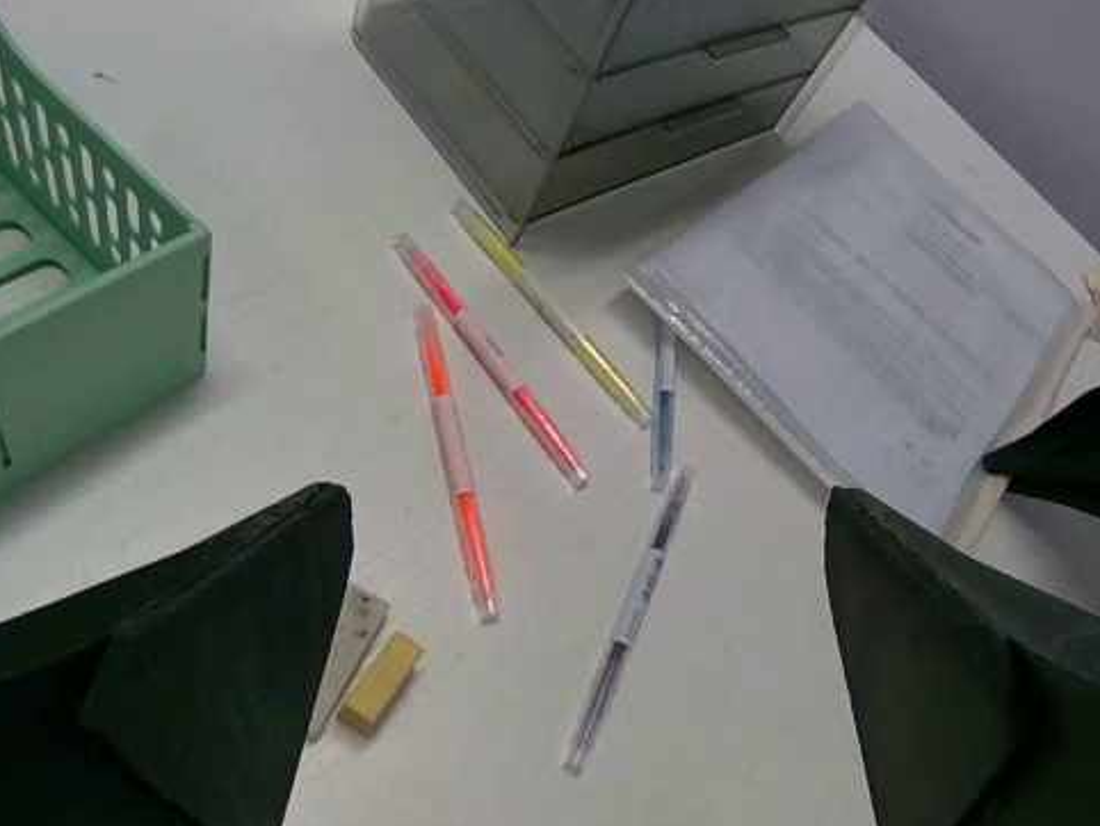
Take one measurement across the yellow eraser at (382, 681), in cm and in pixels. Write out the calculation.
Real size ≈ 3.6 cm
Opposite edges: (349, 729), (411, 641)
Apparent size = √((411 - 349)² + (729 - 641)²) = 108 px
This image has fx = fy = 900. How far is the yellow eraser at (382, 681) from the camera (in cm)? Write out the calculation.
Distance from the camera = focal length · real size / apparent size = 900 · 3.6 / 108 = 30.0 cm
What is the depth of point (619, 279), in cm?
49.4
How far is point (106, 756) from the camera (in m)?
0.080
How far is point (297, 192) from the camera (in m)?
0.439
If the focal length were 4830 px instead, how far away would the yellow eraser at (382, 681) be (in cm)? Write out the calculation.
Distance from the camera = focal length · real size / apparent size = 4830 · 3.6 / 108 = 161.0 cm
